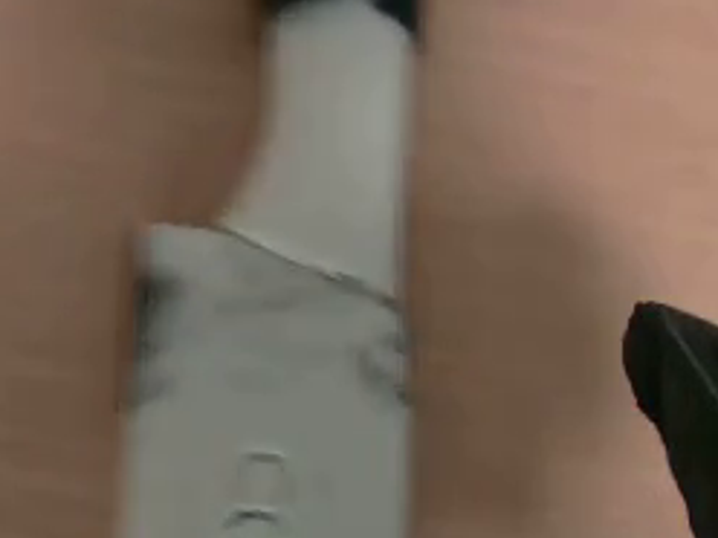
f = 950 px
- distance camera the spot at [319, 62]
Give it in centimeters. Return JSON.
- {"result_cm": 17.3}
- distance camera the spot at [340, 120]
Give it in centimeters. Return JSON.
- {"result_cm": 17.0}
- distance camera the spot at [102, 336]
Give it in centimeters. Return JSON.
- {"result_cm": 16.7}
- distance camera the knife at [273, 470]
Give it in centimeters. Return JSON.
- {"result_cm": 15.3}
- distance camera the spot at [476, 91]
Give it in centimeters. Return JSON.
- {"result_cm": 19.6}
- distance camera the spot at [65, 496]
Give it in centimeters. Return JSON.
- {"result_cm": 15.7}
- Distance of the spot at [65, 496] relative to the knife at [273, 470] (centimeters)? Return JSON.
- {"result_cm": 3.8}
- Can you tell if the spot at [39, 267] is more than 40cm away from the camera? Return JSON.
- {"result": false}
